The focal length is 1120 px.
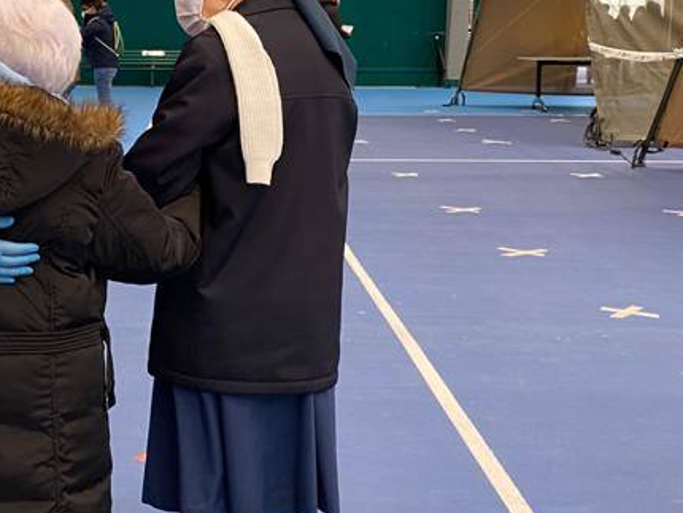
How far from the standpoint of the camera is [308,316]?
2388 mm

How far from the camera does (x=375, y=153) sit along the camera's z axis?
444 inches

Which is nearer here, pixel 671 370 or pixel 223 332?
pixel 223 332

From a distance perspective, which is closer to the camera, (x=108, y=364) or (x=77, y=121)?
(x=77, y=121)

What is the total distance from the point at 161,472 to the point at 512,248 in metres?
4.76

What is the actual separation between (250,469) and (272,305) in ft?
1.19

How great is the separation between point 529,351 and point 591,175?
5.39 m

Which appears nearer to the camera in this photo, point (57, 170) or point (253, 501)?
point (57, 170)

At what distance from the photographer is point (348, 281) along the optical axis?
613 cm

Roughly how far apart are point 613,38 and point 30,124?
11.7 meters

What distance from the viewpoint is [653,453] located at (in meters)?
3.90

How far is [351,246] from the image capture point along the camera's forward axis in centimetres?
700

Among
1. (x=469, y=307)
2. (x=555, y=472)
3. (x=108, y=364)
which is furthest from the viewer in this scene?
(x=469, y=307)

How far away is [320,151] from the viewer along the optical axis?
235 cm

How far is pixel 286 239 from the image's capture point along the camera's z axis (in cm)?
235

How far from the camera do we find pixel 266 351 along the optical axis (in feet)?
7.74

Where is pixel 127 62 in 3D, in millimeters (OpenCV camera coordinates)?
(-3652, -3329, 18901)

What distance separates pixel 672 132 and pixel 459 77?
24.3ft

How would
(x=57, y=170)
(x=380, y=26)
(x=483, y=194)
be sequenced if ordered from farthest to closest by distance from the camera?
(x=380, y=26) > (x=483, y=194) > (x=57, y=170)

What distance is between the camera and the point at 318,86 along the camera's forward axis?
234 centimetres

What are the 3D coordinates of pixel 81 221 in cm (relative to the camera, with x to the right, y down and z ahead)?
(-47, -6, 198)

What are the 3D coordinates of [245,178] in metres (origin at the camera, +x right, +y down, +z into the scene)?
(-0.20, -0.16, 2.28)

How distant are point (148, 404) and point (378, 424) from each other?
2.81 feet
